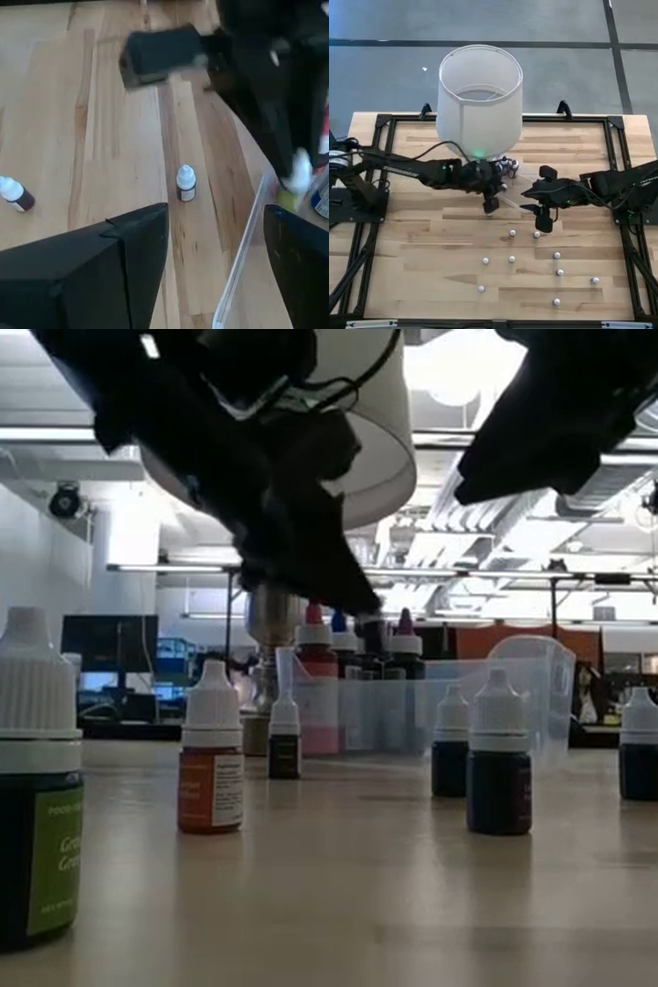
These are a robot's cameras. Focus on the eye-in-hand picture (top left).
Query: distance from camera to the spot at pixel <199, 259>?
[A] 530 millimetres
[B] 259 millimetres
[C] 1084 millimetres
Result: [B]
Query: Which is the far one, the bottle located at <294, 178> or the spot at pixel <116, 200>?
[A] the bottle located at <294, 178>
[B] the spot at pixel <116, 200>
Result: [B]
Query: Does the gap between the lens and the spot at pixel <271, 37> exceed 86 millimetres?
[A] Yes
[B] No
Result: [A]
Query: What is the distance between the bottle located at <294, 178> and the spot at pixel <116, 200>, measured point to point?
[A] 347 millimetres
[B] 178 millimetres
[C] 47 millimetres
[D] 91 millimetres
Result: [B]
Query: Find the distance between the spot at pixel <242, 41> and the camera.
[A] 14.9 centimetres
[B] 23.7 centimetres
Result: [A]
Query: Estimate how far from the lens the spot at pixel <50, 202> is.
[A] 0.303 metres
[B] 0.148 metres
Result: [A]
